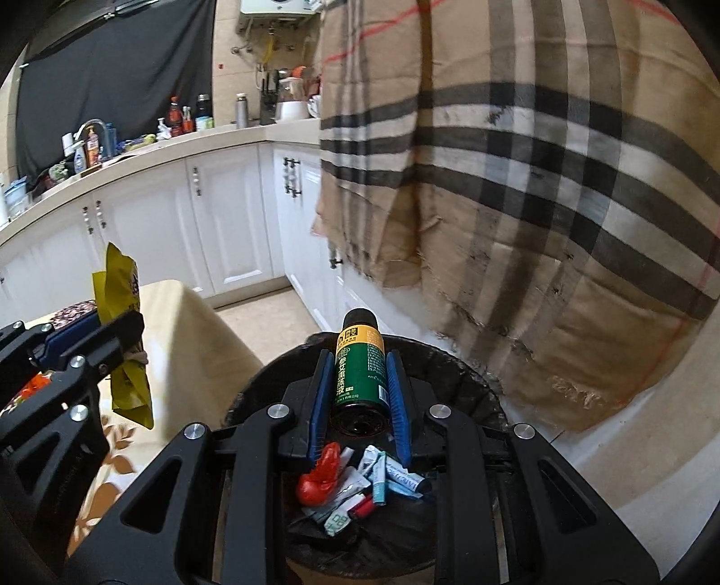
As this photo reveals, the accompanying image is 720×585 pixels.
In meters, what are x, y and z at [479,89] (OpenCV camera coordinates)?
(0.093, -0.158, 0.162)

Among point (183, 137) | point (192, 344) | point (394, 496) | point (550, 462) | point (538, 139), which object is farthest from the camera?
point (183, 137)

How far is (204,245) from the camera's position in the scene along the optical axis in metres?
1.022

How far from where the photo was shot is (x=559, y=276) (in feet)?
0.547

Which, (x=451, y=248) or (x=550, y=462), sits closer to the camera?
(x=550, y=462)

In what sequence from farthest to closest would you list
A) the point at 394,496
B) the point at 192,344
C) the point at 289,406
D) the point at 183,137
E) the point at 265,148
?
the point at 183,137 → the point at 265,148 → the point at 394,496 → the point at 192,344 → the point at 289,406

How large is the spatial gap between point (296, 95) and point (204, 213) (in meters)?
0.661

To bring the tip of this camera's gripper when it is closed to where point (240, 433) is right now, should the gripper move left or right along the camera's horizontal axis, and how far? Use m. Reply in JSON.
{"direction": "left", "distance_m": 0.036}

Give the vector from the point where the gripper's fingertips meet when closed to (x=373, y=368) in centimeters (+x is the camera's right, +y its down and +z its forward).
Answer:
(0.4, -0.4, -1.7)

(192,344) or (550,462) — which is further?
(192,344)

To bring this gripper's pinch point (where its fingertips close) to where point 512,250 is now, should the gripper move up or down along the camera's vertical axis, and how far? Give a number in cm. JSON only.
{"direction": "up", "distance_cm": 6.6}

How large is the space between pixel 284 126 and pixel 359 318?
2.540 feet

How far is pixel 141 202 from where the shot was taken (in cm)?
77.8

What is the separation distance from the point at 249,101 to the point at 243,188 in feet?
2.233

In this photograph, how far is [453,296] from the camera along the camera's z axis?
261 millimetres

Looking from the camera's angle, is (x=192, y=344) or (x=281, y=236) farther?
(x=281, y=236)

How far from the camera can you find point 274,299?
1.293 meters

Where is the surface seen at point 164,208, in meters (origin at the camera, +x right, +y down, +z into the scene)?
(-0.768, -0.317, 0.846)

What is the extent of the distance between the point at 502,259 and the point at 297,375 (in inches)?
10.11

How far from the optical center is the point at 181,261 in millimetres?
996

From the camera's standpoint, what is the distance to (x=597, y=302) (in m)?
0.138

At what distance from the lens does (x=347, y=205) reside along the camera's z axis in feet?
1.338

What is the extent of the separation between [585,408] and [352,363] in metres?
0.212

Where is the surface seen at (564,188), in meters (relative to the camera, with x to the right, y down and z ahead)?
(0.137, -0.068, 0.141)

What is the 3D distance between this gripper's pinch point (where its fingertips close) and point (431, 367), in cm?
21.6

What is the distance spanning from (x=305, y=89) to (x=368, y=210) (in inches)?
42.86

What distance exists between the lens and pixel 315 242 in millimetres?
777
